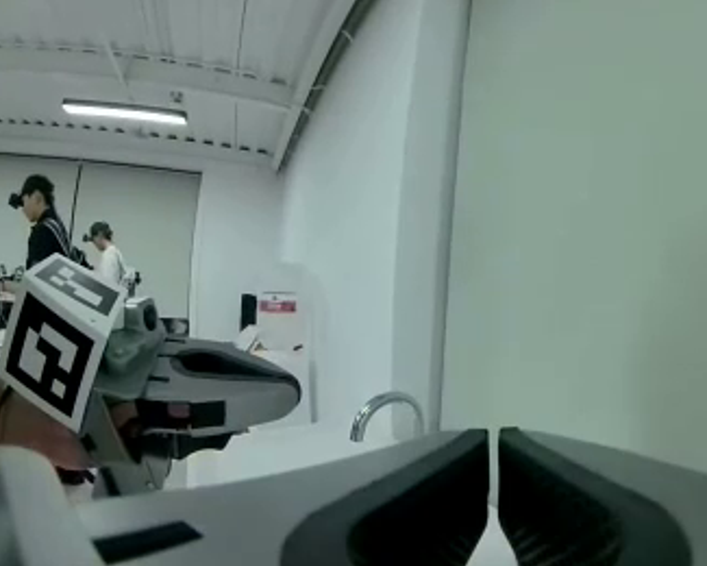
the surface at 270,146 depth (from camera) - 180 inches.
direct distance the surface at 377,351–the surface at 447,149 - 25 inches.
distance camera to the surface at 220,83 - 109 inches.
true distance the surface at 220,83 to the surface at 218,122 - 49 inches.
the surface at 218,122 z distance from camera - 155 inches.
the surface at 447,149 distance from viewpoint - 36 inches.
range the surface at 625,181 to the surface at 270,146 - 188 inches.
